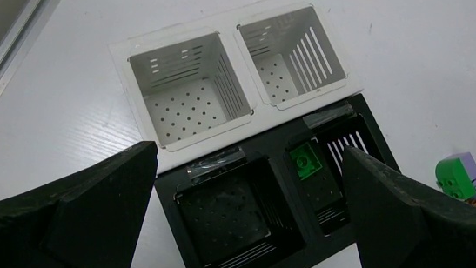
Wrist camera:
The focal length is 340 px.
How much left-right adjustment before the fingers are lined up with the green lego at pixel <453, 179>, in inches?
9.5 in right.
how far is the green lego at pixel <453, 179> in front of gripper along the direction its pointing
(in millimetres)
About 122 mm.
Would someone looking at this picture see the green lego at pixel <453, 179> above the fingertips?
No.
